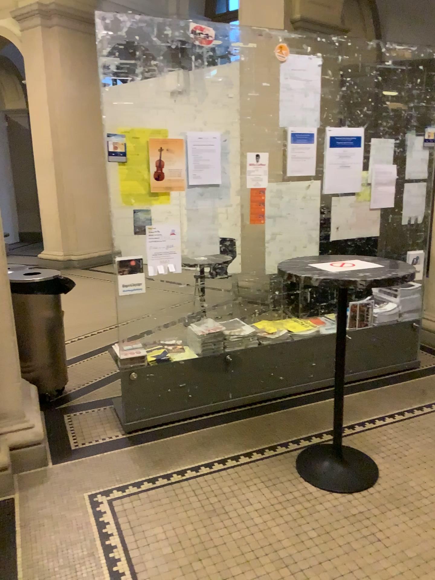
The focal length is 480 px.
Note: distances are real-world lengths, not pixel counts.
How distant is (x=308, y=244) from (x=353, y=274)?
115cm

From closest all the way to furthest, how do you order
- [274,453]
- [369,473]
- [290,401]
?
[369,473], [274,453], [290,401]

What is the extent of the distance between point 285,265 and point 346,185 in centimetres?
123

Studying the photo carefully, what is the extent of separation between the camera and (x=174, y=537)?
2121 mm

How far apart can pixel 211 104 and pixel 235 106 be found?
159 millimetres

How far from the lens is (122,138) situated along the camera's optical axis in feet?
8.78

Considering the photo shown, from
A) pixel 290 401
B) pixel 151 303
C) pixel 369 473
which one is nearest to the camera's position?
pixel 369 473

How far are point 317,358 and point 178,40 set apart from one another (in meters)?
2.29

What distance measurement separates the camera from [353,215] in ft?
11.2

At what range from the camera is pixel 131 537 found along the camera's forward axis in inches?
83.5

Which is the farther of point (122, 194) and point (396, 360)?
point (396, 360)

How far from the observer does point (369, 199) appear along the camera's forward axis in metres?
3.42

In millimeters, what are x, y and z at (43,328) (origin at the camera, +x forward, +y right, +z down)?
(3326, -1202, 311)

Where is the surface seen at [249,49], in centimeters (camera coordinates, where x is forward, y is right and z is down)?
(285, 19, -139)

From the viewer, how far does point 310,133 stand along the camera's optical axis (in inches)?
122

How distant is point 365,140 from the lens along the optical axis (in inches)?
129

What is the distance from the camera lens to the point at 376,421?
3.04 m

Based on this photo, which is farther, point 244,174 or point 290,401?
point 290,401

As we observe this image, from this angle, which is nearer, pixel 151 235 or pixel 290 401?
pixel 151 235

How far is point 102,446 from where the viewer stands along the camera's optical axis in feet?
9.25

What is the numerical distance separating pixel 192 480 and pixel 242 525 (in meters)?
0.41

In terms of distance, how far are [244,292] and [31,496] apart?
1.66 metres

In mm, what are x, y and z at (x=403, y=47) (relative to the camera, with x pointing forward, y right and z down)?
(3225, 1254, -1585)
